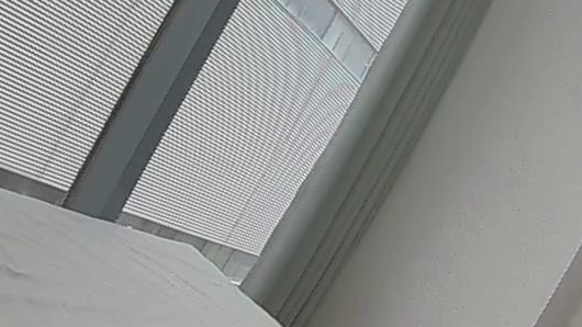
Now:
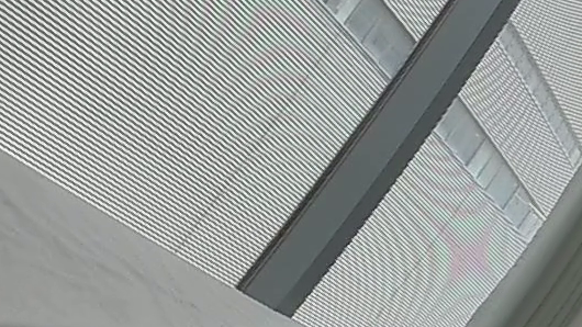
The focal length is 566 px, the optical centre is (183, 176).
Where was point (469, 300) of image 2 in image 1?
[291, 177]
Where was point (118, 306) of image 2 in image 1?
out of view
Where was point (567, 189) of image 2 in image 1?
[373, 65]
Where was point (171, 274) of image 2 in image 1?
out of view
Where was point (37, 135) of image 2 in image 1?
out of view
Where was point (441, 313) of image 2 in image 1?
[265, 192]
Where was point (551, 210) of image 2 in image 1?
[360, 85]
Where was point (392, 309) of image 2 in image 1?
[215, 196]
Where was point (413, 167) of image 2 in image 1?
[211, 65]
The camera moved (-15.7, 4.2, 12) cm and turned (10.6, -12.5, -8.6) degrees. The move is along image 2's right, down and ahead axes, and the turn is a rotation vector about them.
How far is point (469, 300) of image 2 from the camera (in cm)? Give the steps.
Match in image 1: (291, 177)
Lens distortion: too large to triangulate
Estimated depth ~ 166.9 cm
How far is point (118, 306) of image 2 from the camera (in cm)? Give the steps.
Match in image 1: out of view, so can't triangulate
Estimated depth ~ 68.0 cm
